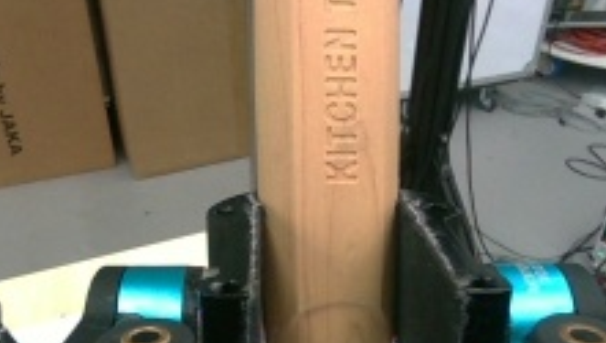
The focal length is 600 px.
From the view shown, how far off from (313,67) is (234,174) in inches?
76.18

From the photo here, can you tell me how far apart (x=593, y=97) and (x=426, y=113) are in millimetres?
1479

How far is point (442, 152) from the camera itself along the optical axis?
143.6cm

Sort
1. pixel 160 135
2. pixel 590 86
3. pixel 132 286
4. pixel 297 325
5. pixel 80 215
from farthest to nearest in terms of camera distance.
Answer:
pixel 590 86, pixel 160 135, pixel 80 215, pixel 297 325, pixel 132 286

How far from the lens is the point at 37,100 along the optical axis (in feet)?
5.940

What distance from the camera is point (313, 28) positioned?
0.096 meters

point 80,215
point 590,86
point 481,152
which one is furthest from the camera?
point 590,86

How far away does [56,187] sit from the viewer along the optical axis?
6.329 feet

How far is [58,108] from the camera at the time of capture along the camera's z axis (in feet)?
6.068

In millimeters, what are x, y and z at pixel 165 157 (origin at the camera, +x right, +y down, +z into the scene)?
(-463, -44, 1990)

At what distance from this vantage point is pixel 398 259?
10.3cm

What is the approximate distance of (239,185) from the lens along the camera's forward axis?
196.1 cm

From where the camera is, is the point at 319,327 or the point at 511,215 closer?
the point at 319,327

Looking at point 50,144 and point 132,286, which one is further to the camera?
point 50,144

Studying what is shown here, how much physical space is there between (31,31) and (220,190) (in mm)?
731

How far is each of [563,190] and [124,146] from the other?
1.463m

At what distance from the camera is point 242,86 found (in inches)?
77.69

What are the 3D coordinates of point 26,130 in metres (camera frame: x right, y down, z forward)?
(-0.876, -0.129, 1.842)

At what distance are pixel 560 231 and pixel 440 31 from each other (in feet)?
2.669

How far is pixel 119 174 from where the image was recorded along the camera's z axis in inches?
78.86

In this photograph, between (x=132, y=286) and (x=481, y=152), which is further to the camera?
(x=481, y=152)

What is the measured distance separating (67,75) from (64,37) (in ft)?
0.386

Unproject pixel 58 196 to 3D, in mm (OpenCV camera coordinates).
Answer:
(-794, 81, 1888)
